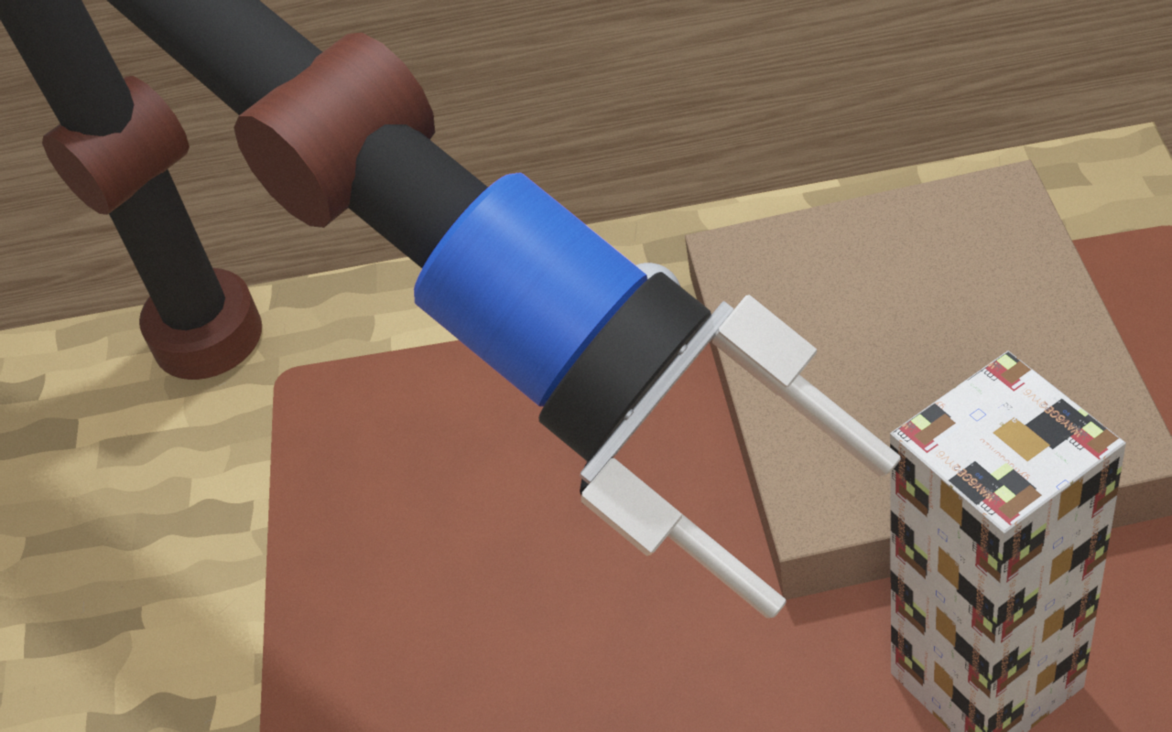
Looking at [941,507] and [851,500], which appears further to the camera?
[851,500]

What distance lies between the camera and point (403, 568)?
974 mm

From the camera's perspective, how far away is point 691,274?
1.073 m

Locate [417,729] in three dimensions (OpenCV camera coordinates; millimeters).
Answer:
(-90, 196, 905)

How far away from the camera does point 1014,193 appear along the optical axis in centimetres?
104.2

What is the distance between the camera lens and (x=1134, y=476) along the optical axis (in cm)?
89.7

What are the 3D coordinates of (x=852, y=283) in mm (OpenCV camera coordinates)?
(161, -50, 1013)

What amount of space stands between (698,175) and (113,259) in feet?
2.394

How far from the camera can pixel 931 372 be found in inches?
37.84

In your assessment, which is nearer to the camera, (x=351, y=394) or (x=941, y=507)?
(x=941, y=507)

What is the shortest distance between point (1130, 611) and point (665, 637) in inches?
9.74

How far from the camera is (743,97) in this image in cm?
211.1

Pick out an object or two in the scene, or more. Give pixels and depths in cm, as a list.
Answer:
- box (906,343): 97.7 cm

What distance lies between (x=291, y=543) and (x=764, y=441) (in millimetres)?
286

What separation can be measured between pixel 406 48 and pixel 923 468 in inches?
65.55

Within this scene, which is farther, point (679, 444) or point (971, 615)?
point (679, 444)

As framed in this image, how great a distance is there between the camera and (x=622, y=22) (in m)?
2.240

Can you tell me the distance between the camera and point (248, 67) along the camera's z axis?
695mm
